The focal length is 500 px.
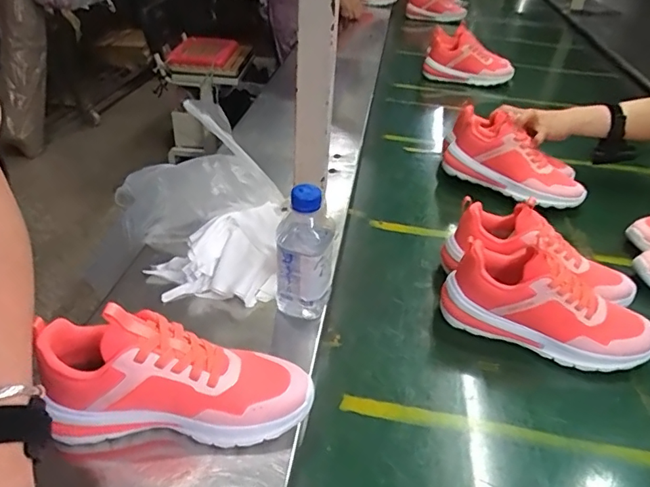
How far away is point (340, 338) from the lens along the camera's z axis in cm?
60.6

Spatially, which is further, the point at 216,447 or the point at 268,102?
the point at 268,102

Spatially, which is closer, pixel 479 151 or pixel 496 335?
pixel 496 335

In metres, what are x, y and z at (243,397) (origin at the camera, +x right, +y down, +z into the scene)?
(-0.071, 0.134, 0.435)

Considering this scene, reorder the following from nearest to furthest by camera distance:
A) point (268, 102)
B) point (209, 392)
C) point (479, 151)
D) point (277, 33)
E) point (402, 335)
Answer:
point (209, 392) < point (402, 335) < point (479, 151) < point (268, 102) < point (277, 33)

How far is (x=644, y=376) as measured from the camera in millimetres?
584

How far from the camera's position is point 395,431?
0.509m

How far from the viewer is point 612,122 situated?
896 mm

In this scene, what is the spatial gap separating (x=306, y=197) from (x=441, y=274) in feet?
0.956

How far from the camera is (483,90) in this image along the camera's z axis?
51.38 inches

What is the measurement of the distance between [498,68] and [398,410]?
3.589 ft

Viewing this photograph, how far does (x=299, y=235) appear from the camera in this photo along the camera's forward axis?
570 millimetres

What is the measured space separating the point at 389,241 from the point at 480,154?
261mm

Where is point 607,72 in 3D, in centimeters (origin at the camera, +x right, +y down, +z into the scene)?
(84.4, -51.1, 149.7)

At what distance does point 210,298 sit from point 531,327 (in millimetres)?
385

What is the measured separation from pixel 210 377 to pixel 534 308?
0.374 meters

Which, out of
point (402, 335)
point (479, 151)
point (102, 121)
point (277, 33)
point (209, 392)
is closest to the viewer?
point (209, 392)

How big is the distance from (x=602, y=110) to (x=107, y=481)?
921 mm

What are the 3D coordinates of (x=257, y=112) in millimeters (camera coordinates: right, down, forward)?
(-154, -299, 1144)

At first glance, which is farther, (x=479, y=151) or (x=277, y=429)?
(x=479, y=151)

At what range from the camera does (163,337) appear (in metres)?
0.435

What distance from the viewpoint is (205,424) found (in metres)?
0.442

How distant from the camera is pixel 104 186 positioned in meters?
2.417
